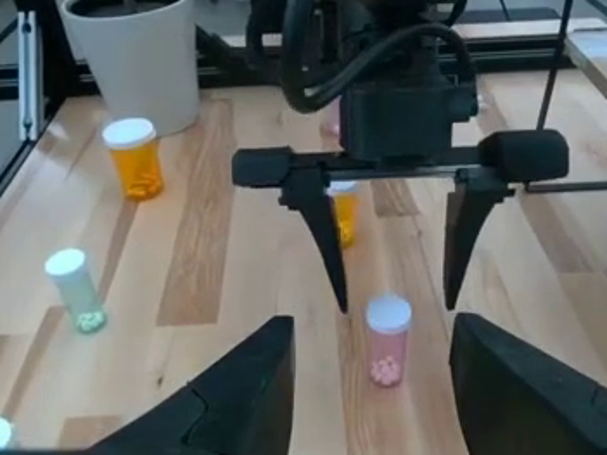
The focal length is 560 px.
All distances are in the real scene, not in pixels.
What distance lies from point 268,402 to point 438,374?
31.2 centimetres

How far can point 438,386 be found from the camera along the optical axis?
35.8 centimetres

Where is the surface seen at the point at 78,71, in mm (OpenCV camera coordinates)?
(-289, -200, 736)

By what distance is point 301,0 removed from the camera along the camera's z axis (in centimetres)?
24.9

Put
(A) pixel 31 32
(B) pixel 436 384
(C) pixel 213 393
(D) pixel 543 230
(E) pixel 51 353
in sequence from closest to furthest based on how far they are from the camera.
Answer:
1. (C) pixel 213 393
2. (B) pixel 436 384
3. (E) pixel 51 353
4. (D) pixel 543 230
5. (A) pixel 31 32

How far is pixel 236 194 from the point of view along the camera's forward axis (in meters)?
0.542

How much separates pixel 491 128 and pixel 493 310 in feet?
0.905

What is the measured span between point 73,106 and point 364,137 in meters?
0.551

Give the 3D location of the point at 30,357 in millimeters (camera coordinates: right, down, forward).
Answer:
(-193, 92, 399)

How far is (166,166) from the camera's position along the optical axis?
589 mm

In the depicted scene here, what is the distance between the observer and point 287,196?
30.9cm

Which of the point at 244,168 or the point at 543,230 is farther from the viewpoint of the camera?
the point at 543,230

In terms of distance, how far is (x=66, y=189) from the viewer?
1.857ft

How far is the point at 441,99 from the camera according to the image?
0.258 meters

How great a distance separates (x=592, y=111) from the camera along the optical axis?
2.076 ft

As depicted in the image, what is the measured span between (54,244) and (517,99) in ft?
1.739

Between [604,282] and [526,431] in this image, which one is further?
[604,282]

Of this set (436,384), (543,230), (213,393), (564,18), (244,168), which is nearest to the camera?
(213,393)

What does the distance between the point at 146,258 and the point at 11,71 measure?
0.444m

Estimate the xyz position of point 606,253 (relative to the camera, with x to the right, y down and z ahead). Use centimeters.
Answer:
(24.7, 2.1, 44.7)

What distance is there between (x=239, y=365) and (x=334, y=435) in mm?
277

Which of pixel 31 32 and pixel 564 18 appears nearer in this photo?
pixel 564 18

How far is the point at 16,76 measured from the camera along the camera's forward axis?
75.5cm
